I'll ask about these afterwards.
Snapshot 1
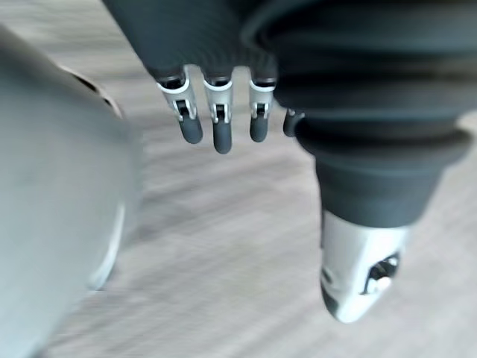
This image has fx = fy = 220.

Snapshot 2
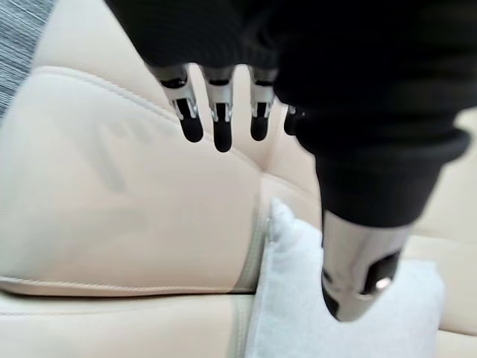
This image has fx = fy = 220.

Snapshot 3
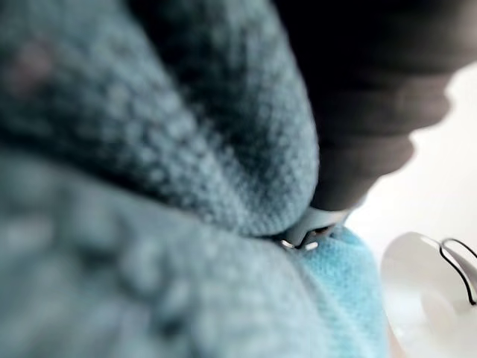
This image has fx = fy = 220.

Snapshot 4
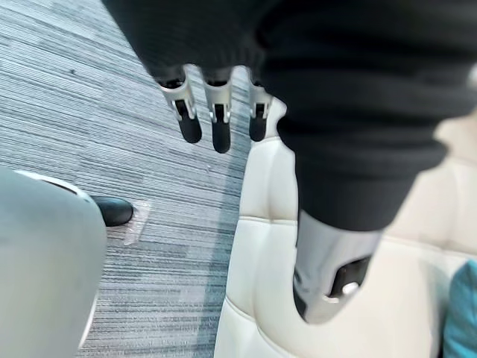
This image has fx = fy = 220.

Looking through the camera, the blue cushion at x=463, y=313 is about 34.6cm away.
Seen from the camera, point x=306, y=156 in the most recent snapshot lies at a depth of 6.3cm.
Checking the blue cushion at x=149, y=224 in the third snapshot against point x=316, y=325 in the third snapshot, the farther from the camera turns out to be point x=316, y=325 in the third snapshot.
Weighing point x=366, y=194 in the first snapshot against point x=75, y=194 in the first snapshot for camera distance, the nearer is point x=366, y=194 in the first snapshot.
